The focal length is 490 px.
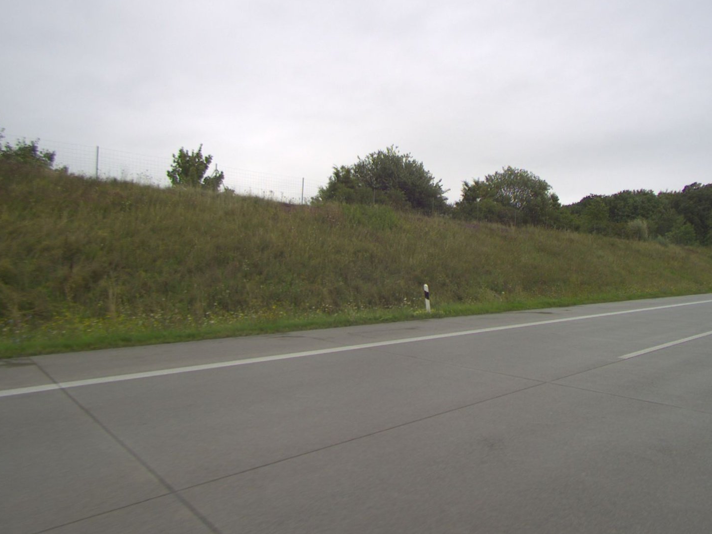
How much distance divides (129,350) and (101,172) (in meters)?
14.6

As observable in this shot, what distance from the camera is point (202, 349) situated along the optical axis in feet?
29.4

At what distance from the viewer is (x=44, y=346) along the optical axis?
8962 millimetres

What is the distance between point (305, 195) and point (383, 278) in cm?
1075

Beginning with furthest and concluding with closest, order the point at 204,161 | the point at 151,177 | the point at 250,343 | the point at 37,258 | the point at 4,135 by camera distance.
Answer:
the point at 204,161 → the point at 4,135 → the point at 151,177 → the point at 37,258 → the point at 250,343

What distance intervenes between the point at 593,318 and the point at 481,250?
15616 millimetres

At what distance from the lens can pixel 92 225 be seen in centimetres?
1687

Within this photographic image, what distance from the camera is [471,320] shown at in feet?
46.8

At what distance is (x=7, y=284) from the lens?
12.6 meters

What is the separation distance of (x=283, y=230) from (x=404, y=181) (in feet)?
55.7

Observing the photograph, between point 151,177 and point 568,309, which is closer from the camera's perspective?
point 568,309

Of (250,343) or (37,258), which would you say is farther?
(37,258)

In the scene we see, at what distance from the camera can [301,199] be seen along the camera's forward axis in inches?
1081

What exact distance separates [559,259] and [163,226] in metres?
27.2

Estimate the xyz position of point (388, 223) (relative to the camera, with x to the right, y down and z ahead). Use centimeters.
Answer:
(189, -244, 2842)

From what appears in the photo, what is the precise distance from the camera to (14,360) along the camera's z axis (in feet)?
26.8

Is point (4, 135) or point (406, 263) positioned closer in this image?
point (406, 263)

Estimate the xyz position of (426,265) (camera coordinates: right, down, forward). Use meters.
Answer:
(3.40, -0.08, 23.53)

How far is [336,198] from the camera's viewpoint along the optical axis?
32.0m

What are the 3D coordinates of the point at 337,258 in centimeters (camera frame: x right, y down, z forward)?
(-77, -34, 2111)

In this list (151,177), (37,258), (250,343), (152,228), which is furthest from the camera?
(151,177)

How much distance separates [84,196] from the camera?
18.0m

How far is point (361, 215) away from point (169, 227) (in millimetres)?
12502
